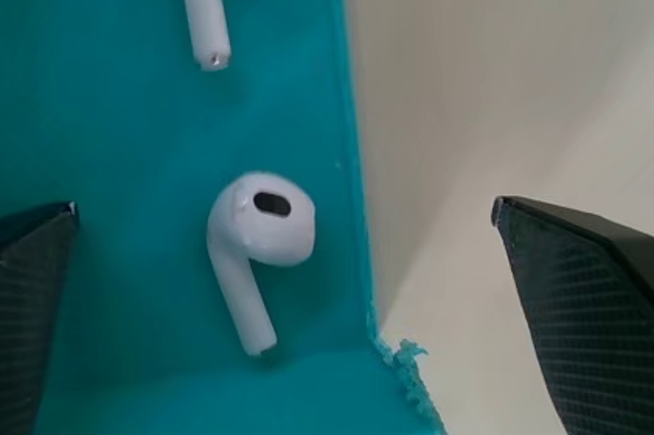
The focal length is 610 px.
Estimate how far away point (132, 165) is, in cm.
11.0
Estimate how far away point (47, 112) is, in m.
0.106
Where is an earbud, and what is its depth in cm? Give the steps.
Position in the image: (261, 219)
Endpoints: (230, 312), (282, 177)
Apparent size = √((282 − 230)² + (312 − 177)²) = 145 px
Real size ≈ 2.6 cm
Distance from the camera = focal length × real size / apparent size = 610 × 2.6 / 145 = 10.9 cm
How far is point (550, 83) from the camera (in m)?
0.126
